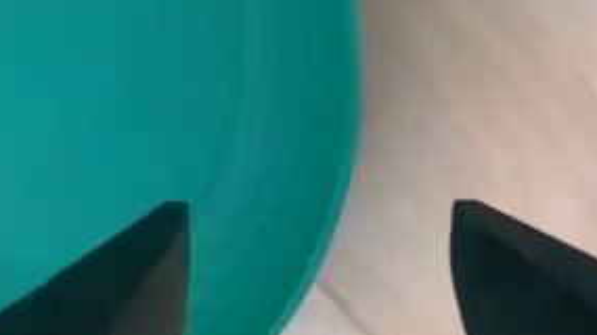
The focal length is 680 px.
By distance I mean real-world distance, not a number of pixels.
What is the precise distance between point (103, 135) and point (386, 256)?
100 millimetres

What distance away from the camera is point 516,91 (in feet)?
0.61

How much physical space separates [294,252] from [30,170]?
0.11 metres

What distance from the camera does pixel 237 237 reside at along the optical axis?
0.686 ft

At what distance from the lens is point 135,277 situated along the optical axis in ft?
0.25

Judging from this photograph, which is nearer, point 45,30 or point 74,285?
point 74,285

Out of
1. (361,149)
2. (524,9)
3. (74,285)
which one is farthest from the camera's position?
(361,149)

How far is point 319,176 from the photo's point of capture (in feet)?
0.60

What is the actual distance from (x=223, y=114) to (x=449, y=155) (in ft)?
0.22

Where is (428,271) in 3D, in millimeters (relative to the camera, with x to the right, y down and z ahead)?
(38, 30, 207)

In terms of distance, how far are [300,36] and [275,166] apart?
0.04 m

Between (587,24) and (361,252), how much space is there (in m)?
0.09

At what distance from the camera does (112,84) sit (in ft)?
0.72

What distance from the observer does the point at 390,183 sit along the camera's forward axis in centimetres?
20.2

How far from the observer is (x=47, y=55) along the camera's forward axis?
8.77 inches

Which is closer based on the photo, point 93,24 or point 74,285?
point 74,285

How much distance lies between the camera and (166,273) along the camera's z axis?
8.8 centimetres

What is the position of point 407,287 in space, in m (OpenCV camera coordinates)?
(0.032, 0.036, 0.210)

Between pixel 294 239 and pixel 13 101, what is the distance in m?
0.12

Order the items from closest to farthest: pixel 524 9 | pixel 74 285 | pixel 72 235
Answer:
pixel 74 285, pixel 524 9, pixel 72 235

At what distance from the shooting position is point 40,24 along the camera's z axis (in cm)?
22.0

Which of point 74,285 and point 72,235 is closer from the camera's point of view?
point 74,285

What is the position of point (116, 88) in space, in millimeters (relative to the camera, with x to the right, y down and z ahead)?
(-60, -26, 218)
